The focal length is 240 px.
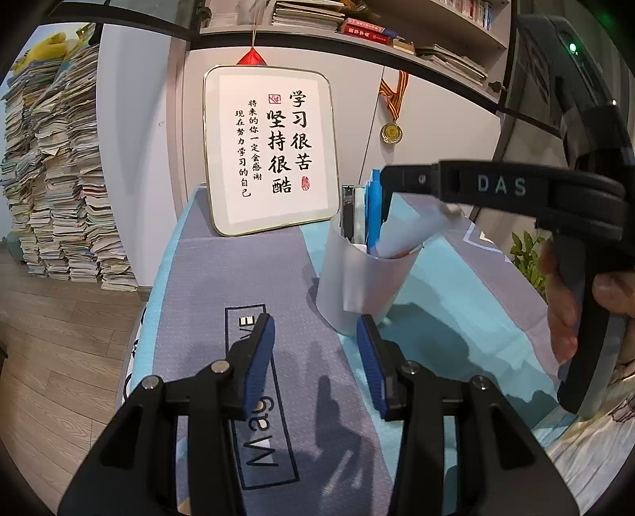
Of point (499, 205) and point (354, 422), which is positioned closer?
point (499, 205)

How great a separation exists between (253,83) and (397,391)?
363 millimetres

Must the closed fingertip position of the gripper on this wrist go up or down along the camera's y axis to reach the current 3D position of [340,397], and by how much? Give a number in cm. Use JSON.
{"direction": "down", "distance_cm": 7.4}

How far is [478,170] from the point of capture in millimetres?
70

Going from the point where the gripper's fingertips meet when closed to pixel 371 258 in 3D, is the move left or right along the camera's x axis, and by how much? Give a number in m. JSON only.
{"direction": "right", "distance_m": 0.035}

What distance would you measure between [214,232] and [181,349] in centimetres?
17.5

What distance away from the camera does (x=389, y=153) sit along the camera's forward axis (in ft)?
2.19

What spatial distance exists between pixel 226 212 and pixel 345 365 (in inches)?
9.01

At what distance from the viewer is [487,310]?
26.6cm

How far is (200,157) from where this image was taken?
56.7cm

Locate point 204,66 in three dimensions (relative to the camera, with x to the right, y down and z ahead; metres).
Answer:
(-0.285, -0.479, 0.410)

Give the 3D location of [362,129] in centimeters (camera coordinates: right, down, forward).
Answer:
(12.2, -36.3, 60.9)

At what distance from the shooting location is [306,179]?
0.34 meters

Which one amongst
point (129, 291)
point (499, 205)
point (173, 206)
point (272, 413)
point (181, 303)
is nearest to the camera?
point (499, 205)

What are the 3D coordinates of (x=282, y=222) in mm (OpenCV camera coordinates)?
(-50, -52, 334)

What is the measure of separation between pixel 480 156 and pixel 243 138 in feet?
2.82

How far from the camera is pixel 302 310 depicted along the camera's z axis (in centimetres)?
23.5

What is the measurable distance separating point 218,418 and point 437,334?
0.24 m

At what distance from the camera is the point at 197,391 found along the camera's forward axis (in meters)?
0.06

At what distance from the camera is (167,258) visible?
25.3 centimetres

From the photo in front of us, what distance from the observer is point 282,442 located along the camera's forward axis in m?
0.13

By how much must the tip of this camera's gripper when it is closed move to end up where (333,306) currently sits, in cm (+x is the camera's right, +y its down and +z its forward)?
(1.3, 0.6, 7.7)

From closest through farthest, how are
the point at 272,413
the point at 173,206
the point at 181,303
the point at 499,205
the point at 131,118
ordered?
the point at 499,205 → the point at 272,413 → the point at 181,303 → the point at 131,118 → the point at 173,206

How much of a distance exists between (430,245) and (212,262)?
32.3 cm

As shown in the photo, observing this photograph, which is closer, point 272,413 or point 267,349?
point 267,349

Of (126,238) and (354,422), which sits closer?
(354,422)

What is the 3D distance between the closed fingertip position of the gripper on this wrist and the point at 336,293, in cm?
6.8
